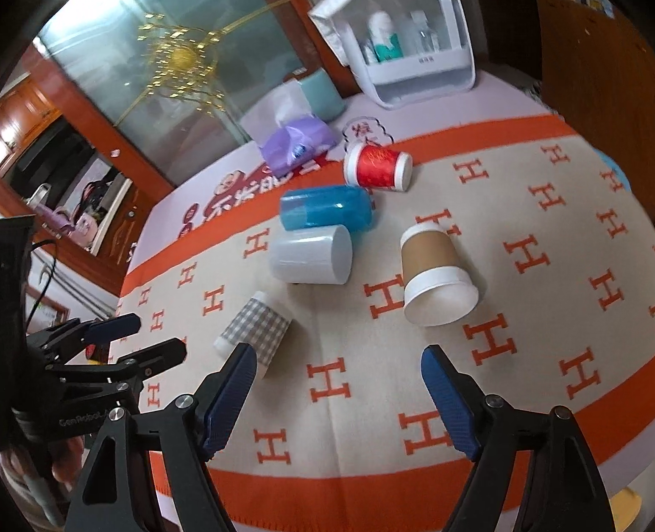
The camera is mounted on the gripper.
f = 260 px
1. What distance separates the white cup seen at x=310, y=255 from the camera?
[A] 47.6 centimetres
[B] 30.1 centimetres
[B]
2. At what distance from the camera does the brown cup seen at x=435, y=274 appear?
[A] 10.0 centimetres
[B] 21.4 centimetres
[B]
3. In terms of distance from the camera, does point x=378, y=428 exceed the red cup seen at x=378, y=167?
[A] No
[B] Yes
[A]
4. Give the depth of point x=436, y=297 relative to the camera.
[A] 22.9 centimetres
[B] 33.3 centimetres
[A]
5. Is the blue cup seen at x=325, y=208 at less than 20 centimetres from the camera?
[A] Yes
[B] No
[B]
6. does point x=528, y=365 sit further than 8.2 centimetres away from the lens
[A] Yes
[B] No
[A]
